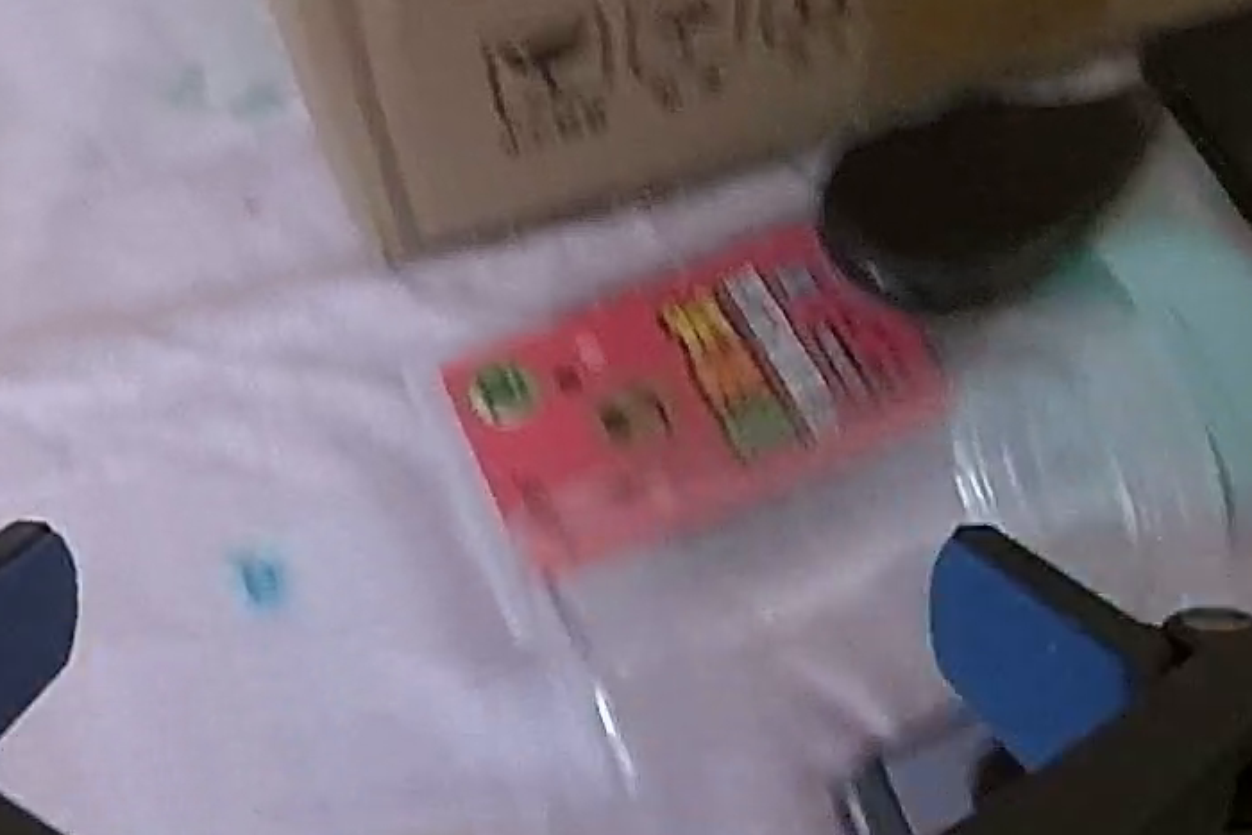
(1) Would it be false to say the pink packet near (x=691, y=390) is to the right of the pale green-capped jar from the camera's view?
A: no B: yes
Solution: B
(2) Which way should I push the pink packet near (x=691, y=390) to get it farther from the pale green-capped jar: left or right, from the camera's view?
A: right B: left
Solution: B
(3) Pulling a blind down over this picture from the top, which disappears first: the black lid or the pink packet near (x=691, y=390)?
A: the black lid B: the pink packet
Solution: A
